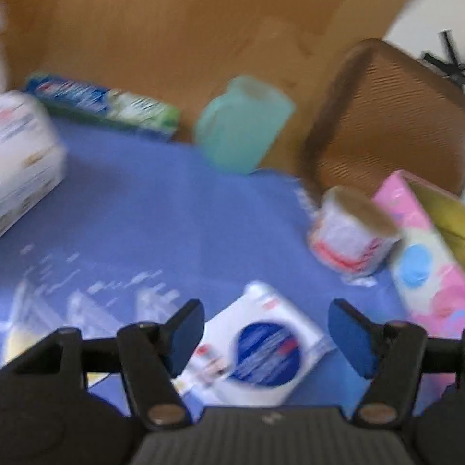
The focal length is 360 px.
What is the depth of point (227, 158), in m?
0.414
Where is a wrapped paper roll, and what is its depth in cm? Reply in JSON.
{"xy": [352, 232], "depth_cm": 32.0}
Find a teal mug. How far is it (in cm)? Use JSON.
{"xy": [244, 125], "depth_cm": 39.3}
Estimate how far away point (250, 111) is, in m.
0.382
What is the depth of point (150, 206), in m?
0.299
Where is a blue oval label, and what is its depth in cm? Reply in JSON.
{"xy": [263, 350], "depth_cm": 21.0}
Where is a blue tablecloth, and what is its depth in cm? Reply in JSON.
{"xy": [167, 220], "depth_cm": 29.2}
